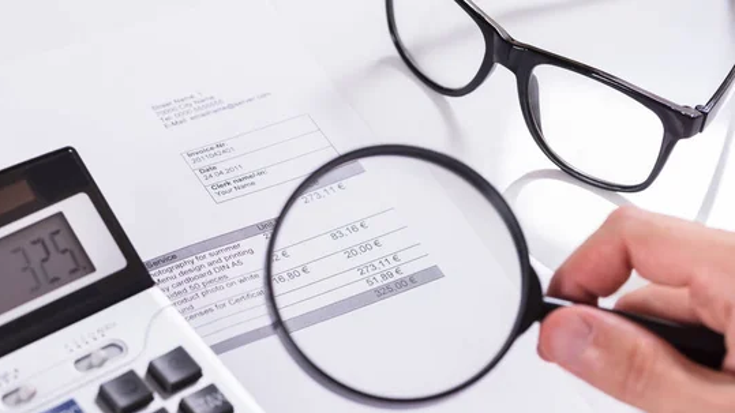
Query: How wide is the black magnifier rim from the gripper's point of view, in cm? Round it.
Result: ~8 cm.
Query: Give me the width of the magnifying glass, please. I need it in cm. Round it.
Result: ~8 cm.
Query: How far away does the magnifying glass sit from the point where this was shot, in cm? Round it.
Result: ~46 cm.
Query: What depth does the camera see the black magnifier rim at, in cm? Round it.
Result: ~43 cm.
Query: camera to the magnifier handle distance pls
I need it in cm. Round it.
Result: ~39 cm.
